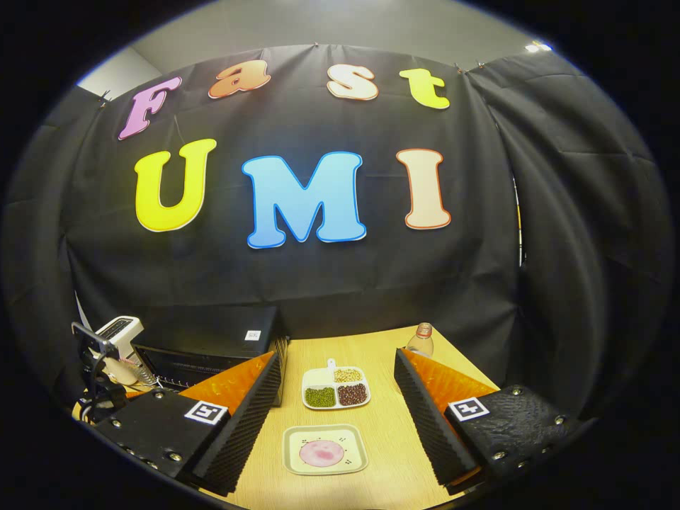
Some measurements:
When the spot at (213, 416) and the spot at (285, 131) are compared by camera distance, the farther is the spot at (285, 131).
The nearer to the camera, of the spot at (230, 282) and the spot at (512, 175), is the spot at (230, 282).
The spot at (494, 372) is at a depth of eighty centimetres.
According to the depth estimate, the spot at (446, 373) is nine centimetres from the camera.
